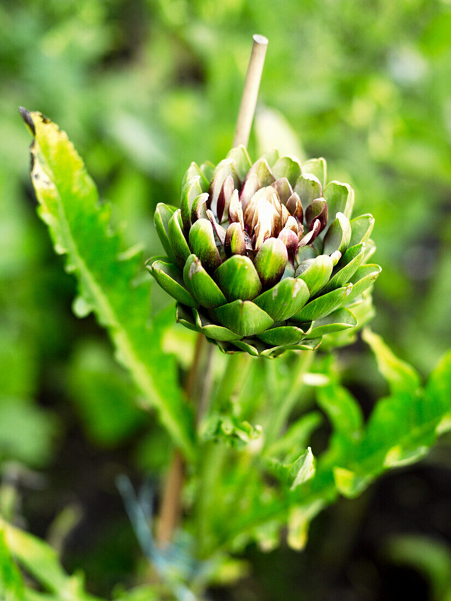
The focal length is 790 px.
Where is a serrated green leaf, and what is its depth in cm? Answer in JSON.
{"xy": [104, 271], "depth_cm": 36.0}
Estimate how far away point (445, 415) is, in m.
0.361
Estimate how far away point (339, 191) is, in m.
0.309
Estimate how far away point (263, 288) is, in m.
0.293
